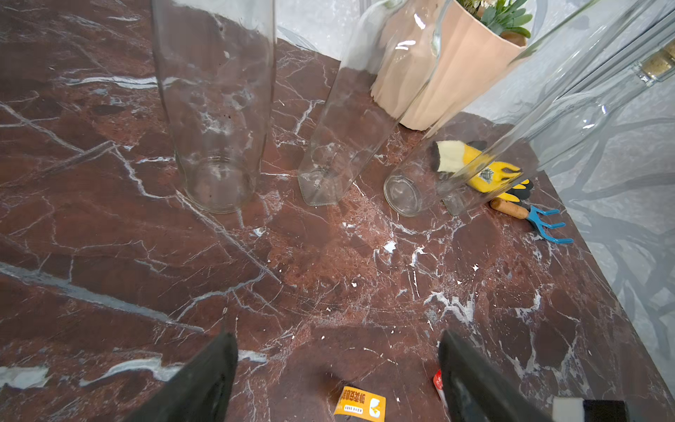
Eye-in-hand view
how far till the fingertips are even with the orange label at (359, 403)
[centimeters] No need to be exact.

Looks like 6 centimetres.

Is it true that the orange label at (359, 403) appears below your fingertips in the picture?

Yes.

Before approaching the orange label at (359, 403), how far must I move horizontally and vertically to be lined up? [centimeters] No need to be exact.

You'd go 2 centimetres to the right and 17 centimetres down.

